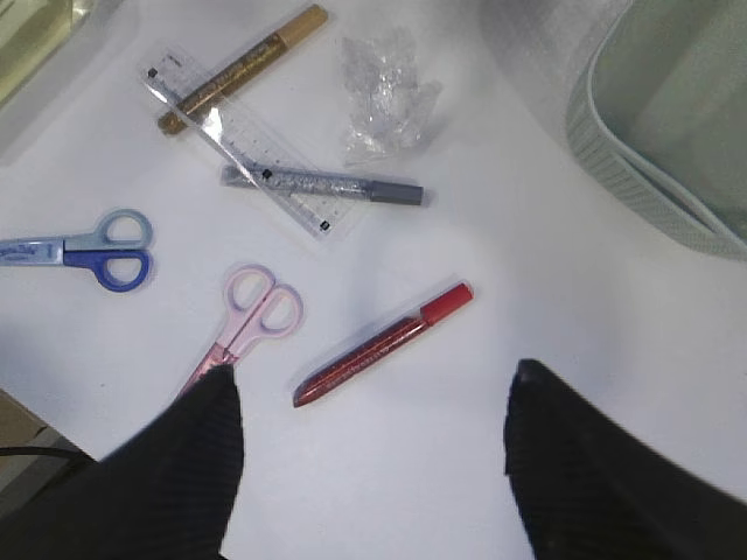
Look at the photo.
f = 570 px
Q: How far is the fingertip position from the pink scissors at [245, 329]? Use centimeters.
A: Estimated at 26.2 cm.
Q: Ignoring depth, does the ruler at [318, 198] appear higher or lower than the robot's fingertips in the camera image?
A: The ruler at [318, 198] is higher in the camera image.
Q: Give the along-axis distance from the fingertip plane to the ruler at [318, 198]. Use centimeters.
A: 25.5 cm ahead.
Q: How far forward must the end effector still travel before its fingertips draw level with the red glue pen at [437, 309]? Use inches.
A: About 8.2 in along the axis.
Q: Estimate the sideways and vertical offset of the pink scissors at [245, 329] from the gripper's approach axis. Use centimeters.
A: Go 7.7 cm to the left and 12.2 cm down.
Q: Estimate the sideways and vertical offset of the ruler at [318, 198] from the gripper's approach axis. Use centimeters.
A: In the tool frame, pointing the fingers straight at the ruler at [318, 198] calls for a shift of 2.9 cm to the left and 4.6 cm down.
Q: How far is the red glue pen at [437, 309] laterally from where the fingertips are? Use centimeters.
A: It comes to 4.5 cm to the right.
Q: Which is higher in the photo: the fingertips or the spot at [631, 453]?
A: In the photo, the fingertips appear higher than the spot at [631, 453].
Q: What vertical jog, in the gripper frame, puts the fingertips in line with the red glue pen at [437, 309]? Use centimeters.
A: The up/down move of the end effector in its own frame that lines it up with the red glue pen at [437, 309] is 10.3 cm down.
